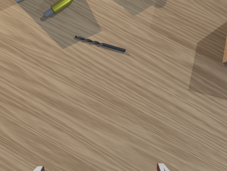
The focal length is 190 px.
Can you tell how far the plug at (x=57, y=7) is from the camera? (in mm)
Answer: Around 206 millimeters.
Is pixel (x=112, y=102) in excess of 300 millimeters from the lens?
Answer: no
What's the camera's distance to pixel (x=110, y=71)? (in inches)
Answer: 8.2 inches, roughly.
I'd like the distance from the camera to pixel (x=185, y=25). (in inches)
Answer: 8.7 inches.
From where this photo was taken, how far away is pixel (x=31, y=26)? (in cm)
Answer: 21.0 centimeters, roughly.
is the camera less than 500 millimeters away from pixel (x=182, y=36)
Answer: yes
